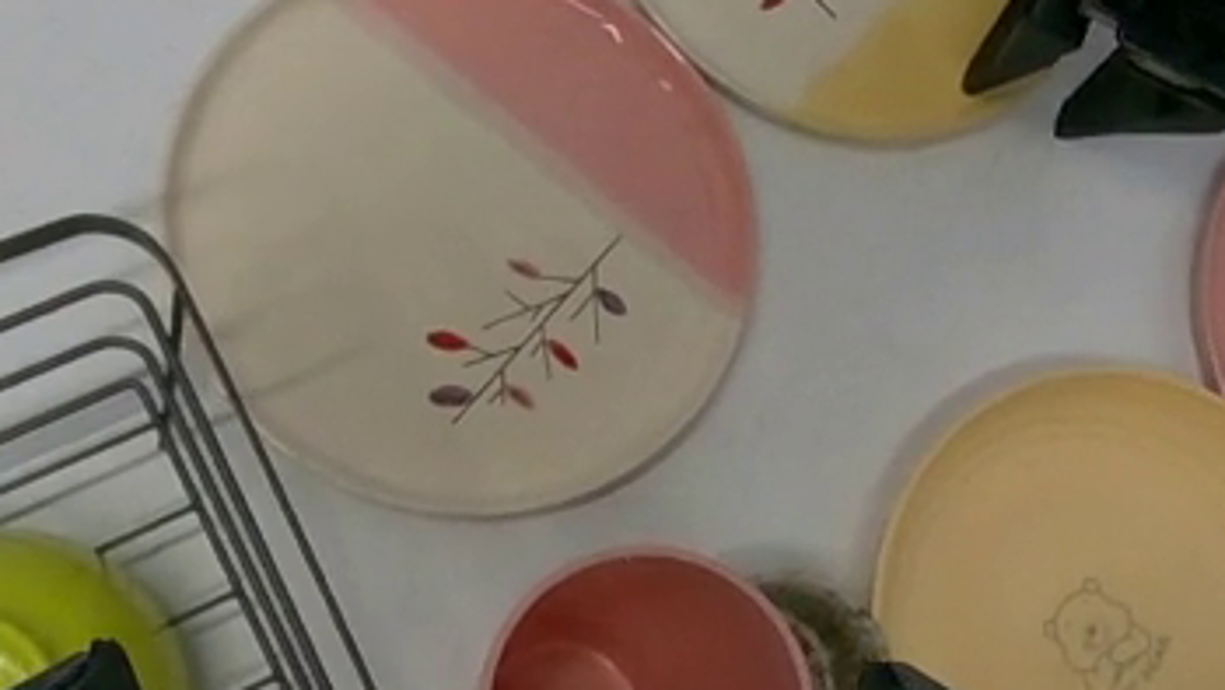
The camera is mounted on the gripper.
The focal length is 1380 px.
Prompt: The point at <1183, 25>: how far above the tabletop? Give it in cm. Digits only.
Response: 9.9

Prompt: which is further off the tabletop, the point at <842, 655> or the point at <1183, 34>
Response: point at <1183, 34>

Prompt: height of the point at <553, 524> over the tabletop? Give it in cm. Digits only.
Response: 0.0

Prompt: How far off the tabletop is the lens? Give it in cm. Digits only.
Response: 46.7

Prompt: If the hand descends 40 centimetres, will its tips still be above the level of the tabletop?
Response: No.

